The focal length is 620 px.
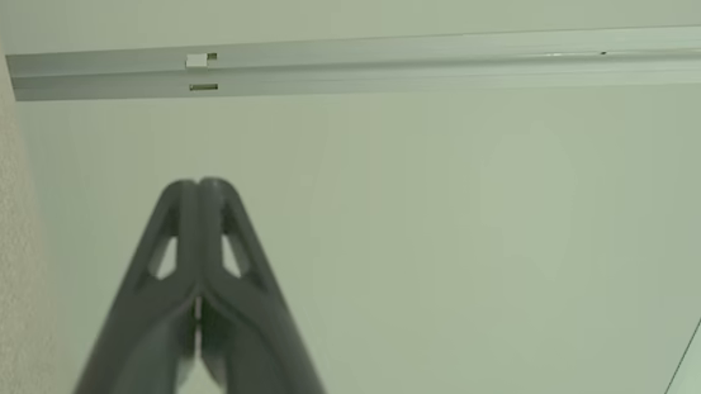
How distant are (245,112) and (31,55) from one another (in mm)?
272

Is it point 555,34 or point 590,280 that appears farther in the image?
point 590,280

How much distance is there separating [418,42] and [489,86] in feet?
0.367

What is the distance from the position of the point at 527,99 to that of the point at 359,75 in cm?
21.2

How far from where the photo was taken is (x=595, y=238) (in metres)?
0.983

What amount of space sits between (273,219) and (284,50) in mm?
251

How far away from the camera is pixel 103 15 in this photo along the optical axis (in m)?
0.655

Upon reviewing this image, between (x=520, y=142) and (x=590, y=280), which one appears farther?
(x=590, y=280)

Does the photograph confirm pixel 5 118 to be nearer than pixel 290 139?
Yes

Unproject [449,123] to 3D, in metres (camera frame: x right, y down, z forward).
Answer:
(0.121, -0.096, 0.831)

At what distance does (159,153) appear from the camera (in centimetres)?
78.0

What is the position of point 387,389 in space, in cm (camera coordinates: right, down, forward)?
(5.9, 31.9, 110.2)

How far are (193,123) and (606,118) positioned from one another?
0.513 meters

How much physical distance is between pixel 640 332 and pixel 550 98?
1.555ft

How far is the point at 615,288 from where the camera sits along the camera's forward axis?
1.045 metres

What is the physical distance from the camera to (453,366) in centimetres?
109.4

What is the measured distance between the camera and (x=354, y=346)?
3.390 ft

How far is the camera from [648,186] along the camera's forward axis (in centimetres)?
94.1

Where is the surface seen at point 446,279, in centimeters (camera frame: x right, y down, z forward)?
(13.7, 11.7, 98.3)

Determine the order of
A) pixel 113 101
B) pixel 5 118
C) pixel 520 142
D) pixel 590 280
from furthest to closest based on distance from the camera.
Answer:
1. pixel 590 280
2. pixel 520 142
3. pixel 113 101
4. pixel 5 118

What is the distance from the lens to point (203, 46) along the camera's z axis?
0.702m

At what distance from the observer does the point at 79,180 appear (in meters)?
0.778

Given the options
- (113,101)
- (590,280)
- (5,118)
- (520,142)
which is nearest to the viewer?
(5,118)
